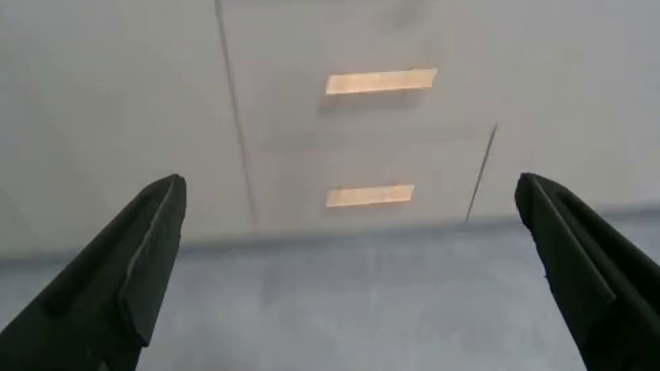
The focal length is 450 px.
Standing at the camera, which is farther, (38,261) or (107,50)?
(38,261)

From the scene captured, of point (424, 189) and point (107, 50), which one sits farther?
point (424, 189)

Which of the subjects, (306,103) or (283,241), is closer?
(306,103)

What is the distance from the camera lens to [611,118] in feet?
2.61

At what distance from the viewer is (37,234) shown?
2.583 ft

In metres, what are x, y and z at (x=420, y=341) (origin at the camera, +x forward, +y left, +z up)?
(0.801, -0.163, -0.283)

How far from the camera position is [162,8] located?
1.804ft

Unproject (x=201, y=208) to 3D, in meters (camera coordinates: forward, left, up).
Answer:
(0.802, 0.233, -0.042)

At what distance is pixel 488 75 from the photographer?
0.69 meters

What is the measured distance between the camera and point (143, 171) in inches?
28.47

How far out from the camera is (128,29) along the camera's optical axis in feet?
1.84

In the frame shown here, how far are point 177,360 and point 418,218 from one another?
52.5cm

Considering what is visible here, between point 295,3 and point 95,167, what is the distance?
41.2 cm

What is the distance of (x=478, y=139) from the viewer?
781mm

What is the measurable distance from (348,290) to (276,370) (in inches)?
8.23

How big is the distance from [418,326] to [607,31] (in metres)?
0.57

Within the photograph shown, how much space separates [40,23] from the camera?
53.9 cm

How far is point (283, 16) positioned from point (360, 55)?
122 millimetres

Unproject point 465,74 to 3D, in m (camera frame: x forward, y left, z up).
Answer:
(0.682, -0.204, 0.169)

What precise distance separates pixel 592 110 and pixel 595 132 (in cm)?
5.8

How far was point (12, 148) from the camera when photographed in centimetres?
65.8
